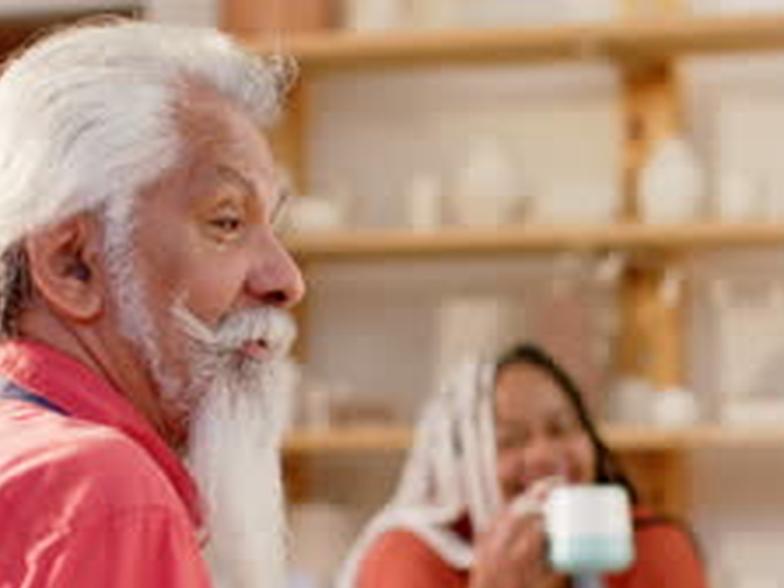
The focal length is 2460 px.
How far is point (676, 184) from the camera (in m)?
4.55
